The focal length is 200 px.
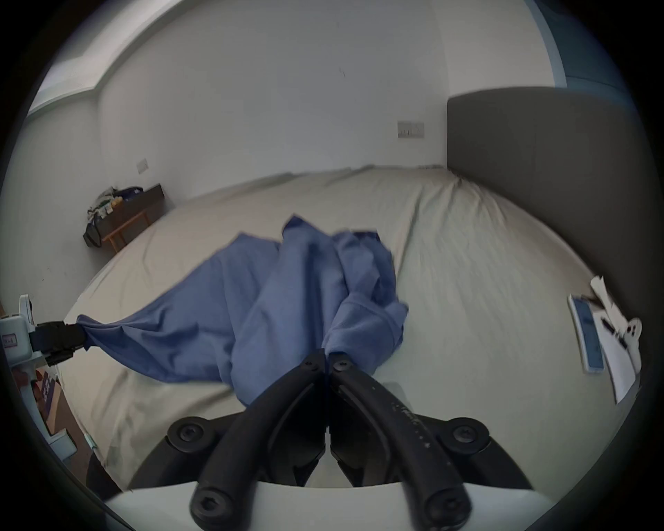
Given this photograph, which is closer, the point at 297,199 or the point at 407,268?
the point at 407,268

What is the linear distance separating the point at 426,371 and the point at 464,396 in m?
0.055

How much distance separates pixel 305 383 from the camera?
7.4 cm

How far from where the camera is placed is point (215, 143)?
1.045m

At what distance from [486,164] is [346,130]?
0.815 m

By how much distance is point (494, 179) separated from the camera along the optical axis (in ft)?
2.027

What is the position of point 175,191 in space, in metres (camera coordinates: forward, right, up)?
(1.246, -1.337, 0.639)

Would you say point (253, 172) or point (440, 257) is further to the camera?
point (253, 172)

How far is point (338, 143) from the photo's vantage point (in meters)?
1.069

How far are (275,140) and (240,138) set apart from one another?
252mm

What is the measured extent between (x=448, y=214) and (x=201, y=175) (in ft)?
5.248

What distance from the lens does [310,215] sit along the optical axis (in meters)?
0.564

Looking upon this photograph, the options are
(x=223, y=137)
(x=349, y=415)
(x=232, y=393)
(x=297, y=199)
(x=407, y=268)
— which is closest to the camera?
(x=349, y=415)

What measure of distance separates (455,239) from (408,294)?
0.219m

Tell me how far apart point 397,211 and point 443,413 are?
505mm

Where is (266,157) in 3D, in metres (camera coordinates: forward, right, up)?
(1.128, -0.439, 0.724)

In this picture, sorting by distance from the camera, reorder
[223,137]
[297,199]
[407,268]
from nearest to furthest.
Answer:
[407,268]
[297,199]
[223,137]

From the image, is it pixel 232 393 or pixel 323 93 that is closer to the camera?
pixel 232 393

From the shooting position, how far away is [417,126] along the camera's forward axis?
0.951 metres

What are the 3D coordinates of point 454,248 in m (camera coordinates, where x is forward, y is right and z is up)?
(0.359, 0.256, 0.037)

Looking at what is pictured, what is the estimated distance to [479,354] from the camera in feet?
0.602

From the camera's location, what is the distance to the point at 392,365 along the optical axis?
0.652 ft

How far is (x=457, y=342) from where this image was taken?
0.670ft
